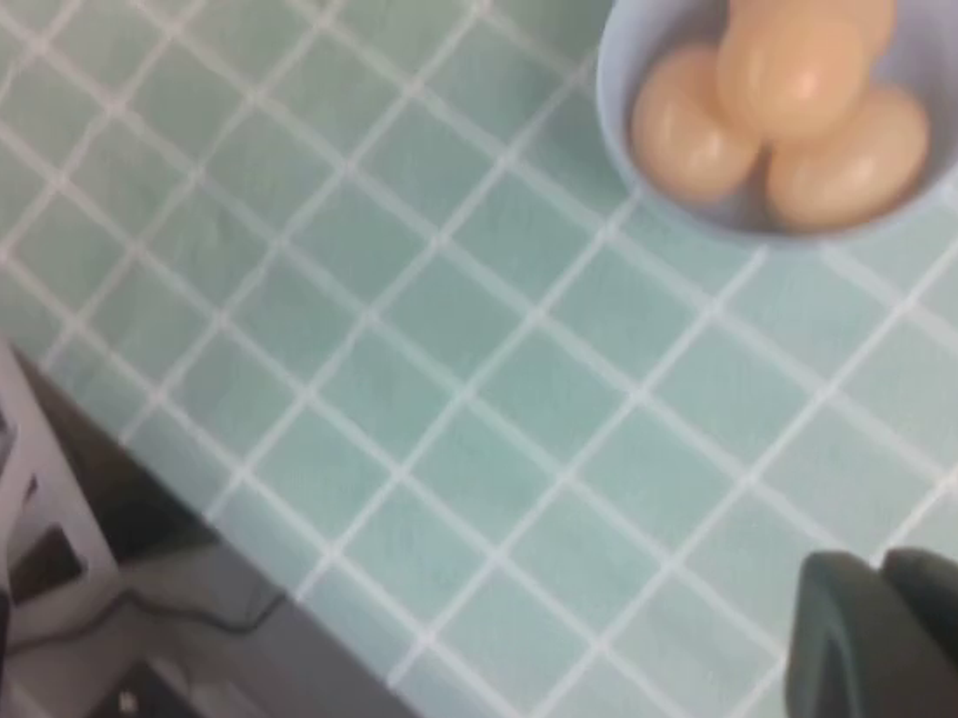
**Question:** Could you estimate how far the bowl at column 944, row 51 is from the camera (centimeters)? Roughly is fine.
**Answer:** 34

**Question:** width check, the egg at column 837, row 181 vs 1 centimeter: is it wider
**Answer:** yes

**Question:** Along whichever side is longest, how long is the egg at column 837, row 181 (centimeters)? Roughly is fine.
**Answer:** 5

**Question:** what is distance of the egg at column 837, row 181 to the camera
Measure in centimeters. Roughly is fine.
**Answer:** 32

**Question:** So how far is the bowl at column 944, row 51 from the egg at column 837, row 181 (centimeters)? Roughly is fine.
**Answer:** 7

